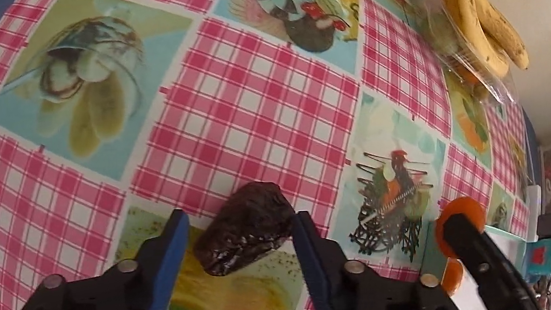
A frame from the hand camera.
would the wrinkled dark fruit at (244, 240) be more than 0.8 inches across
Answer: yes
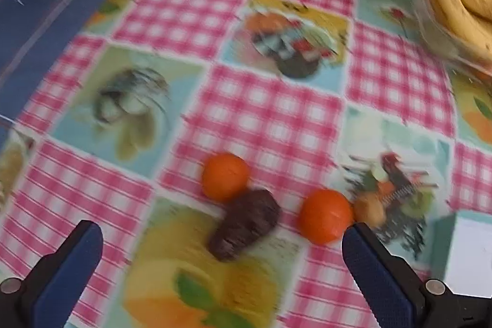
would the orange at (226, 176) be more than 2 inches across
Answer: no
